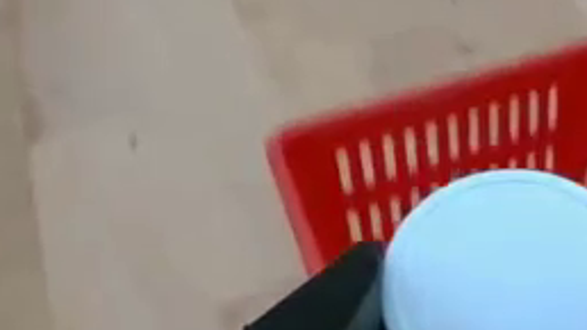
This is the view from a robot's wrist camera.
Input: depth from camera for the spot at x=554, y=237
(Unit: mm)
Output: Around 94 millimetres.
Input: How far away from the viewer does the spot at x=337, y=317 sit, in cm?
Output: Somewhere near 7.9 centimetres.
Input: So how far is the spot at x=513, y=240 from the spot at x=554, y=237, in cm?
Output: 0.5 centimetres or so.
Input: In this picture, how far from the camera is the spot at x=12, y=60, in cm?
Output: Estimated at 33.3 centimetres.
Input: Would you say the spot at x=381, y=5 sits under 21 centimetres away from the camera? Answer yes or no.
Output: no
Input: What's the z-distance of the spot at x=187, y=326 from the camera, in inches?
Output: 9.4 inches from the camera.
